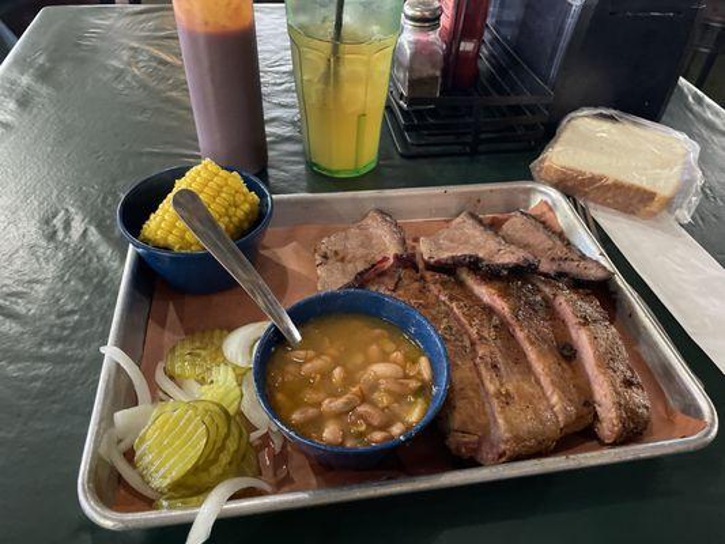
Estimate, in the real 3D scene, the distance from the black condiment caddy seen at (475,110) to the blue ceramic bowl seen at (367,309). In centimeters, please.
Around 25.5 centimeters, point to point.
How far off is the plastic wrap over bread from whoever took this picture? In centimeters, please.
62.5 centimeters from the camera.
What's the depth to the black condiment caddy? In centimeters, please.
I'd say 63.9 centimeters.
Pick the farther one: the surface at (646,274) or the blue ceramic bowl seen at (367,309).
It's the surface at (646,274).
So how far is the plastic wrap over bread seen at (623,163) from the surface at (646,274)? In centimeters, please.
Around 11.0 centimeters, point to point.
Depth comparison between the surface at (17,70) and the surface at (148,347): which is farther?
The more distant is the surface at (17,70).
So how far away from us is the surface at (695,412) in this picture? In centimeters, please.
I'd say 44.6 centimeters.
